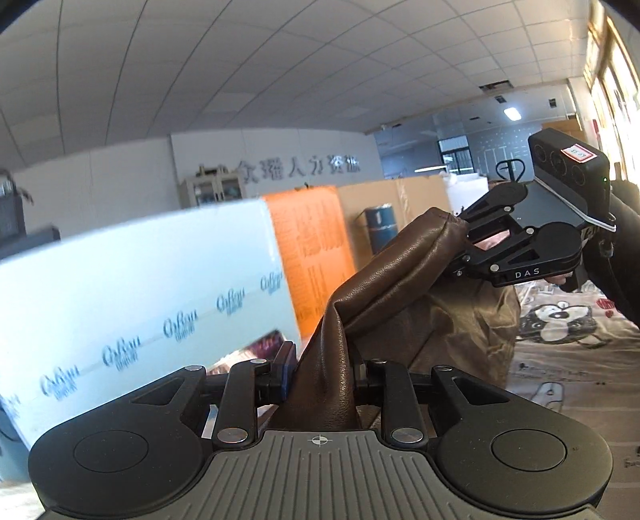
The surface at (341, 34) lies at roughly two hundred eight centimetres from the camera.
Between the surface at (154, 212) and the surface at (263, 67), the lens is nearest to the surface at (263, 67).
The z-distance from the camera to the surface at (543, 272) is seventeen centimetres.
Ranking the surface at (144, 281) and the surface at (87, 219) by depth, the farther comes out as the surface at (87, 219).
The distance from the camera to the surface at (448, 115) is four hundred ninety-one centimetres.
